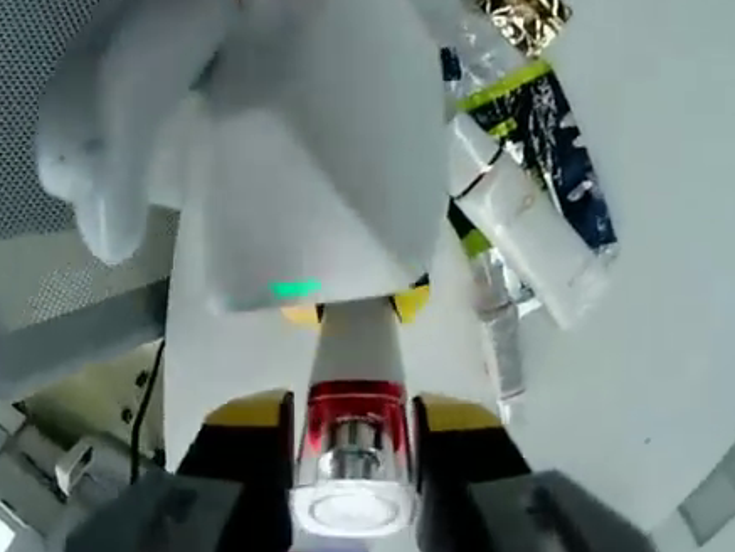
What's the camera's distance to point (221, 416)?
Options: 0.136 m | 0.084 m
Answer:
0.084 m
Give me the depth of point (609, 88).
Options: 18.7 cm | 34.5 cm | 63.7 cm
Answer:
18.7 cm
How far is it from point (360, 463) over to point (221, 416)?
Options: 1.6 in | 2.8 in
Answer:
1.6 in
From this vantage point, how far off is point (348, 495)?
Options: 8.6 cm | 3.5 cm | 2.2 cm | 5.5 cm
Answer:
8.6 cm
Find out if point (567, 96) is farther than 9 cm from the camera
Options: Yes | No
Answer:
Yes
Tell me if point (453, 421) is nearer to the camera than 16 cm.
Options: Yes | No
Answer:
Yes
